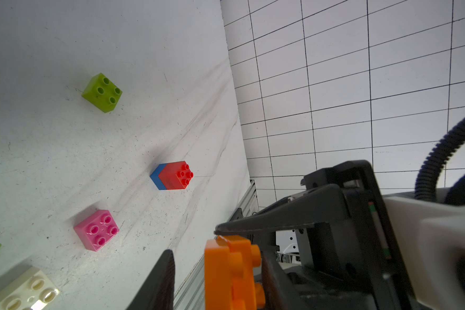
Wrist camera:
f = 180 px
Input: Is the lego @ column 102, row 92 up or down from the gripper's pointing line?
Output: Up.
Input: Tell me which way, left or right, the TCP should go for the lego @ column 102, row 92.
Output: left
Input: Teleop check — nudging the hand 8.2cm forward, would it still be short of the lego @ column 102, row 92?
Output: Yes.
